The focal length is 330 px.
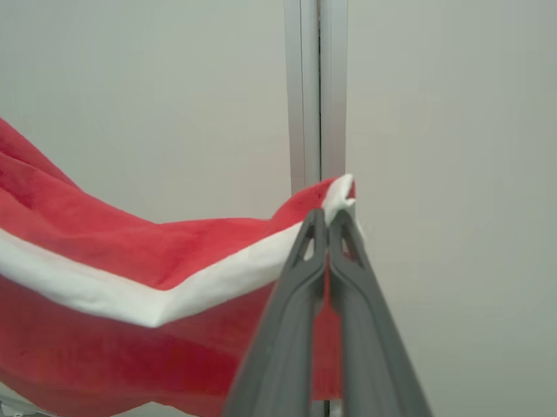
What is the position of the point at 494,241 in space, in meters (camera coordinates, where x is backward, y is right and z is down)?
(-0.357, 0.259, 0.041)

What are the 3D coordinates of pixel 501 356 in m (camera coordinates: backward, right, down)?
(-0.397, 0.298, 0.201)

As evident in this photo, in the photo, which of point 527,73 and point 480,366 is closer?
point 527,73

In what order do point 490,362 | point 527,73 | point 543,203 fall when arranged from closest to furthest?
point 527,73 → point 543,203 → point 490,362

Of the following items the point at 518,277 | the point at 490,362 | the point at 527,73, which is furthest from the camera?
the point at 490,362

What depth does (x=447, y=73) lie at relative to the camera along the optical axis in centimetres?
32.2

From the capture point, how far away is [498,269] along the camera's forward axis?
1.196 feet

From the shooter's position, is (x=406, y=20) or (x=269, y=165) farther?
(x=269, y=165)

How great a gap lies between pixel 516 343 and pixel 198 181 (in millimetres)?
478

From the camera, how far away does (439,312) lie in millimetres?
409

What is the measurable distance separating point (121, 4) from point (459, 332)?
61.2 cm

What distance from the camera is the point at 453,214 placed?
365mm

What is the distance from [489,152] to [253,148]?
0.929 feet

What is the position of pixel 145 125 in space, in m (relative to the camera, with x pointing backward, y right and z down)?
(-0.470, -0.179, -0.113)

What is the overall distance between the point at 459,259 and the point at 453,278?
27 millimetres

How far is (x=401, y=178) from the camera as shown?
1.230 ft

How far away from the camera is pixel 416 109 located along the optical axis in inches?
13.59

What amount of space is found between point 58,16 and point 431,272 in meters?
0.60

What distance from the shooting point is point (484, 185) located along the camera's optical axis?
343 millimetres

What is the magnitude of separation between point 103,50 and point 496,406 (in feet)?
2.41

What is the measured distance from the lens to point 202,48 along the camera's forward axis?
41.1cm

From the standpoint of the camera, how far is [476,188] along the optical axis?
347 millimetres

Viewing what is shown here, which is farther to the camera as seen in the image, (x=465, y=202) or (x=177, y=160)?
(x=177, y=160)
